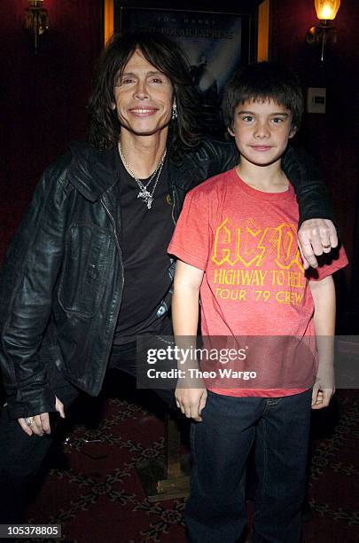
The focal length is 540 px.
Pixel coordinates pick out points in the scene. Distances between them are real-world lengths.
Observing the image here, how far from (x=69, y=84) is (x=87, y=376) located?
2.76m

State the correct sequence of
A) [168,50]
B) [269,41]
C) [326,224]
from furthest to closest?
[269,41] → [168,50] → [326,224]

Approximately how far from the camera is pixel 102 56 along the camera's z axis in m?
1.97

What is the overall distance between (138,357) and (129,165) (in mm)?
718

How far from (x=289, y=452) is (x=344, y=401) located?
1906 mm

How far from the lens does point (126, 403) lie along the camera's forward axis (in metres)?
3.37

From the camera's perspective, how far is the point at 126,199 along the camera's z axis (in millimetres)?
1926

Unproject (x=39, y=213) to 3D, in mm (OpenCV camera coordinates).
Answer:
(-457, -189, 1771)

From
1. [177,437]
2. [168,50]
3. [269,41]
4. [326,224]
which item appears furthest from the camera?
[269,41]

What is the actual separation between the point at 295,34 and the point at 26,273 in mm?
3520

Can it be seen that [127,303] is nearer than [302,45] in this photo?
Yes

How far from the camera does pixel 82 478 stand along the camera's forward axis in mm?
2504

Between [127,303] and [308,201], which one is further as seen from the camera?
[127,303]

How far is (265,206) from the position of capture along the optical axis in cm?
170

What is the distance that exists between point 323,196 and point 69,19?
295 centimetres

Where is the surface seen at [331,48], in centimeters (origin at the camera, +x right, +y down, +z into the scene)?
(125, -183, 445)

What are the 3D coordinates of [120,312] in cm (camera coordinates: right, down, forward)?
(-22, 15, 200)

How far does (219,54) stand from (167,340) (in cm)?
285

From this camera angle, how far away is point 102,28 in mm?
3947

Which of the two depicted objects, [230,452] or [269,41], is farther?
[269,41]

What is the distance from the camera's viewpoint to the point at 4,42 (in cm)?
380

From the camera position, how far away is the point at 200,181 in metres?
2.01

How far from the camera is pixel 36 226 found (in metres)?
1.77
